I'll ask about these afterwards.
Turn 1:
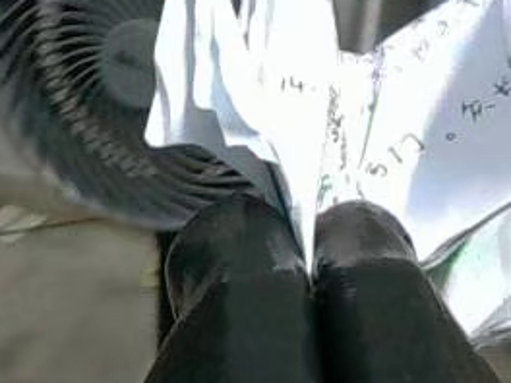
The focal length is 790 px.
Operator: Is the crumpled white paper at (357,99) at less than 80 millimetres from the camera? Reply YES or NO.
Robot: NO
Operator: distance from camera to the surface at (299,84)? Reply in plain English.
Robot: The depth is 102 millimetres.
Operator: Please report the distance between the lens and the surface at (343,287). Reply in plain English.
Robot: It's 73 millimetres away.
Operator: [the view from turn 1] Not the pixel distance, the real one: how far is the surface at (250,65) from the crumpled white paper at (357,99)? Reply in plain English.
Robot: Approximately 27 millimetres.
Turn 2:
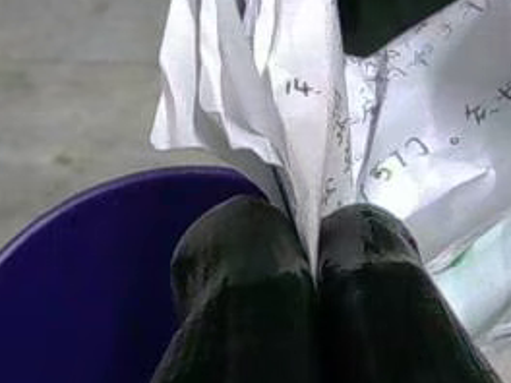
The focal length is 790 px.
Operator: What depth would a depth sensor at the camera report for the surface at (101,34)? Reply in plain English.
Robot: 795 millimetres, roughly.
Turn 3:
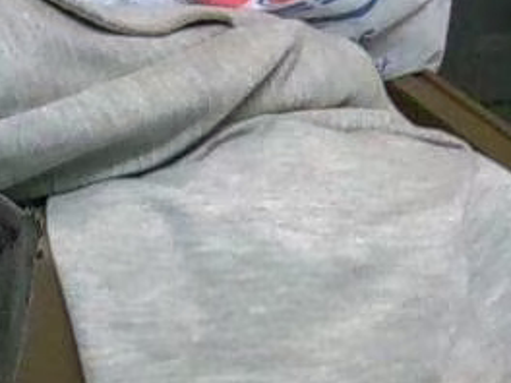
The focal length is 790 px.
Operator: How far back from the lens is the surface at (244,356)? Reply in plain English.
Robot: Estimated at 286 millimetres.
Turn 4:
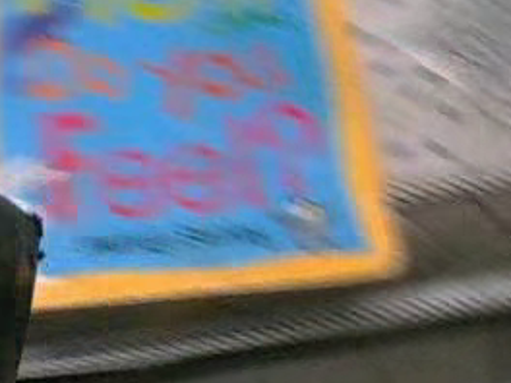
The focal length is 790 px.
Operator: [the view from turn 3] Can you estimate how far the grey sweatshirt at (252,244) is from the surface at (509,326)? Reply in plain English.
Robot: The distance is about 112 millimetres.
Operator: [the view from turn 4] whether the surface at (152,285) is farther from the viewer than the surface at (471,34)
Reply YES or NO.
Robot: NO
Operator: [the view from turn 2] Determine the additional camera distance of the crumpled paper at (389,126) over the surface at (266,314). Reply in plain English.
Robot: The crumpled paper at (389,126) is farther by 60 millimetres.
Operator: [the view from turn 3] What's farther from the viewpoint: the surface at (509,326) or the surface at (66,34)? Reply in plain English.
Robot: The surface at (509,326) is further.
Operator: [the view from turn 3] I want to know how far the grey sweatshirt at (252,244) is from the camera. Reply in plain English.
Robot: The camera is 286 millimetres from the grey sweatshirt at (252,244).
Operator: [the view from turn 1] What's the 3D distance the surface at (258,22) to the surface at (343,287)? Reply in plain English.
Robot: I get 41 millimetres.
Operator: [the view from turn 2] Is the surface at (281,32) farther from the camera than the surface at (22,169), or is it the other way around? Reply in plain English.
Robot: I'd go with the surface at (22,169).
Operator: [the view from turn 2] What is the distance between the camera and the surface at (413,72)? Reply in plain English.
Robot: Depth: 130 millimetres.
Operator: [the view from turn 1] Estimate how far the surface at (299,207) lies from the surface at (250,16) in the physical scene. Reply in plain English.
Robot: That's roughly 26 millimetres.
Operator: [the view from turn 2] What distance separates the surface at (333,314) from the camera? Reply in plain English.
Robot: The depth is 72 millimetres.
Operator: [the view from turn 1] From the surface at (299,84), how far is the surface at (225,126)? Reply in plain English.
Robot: About 12 millimetres apart.
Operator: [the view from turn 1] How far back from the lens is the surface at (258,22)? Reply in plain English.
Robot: I'd estimate 101 millimetres.
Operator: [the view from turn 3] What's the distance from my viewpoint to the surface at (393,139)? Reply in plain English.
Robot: Its depth is about 322 millimetres.
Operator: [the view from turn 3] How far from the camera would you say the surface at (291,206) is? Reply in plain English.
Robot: The surface at (291,206) sits about 290 millimetres away.
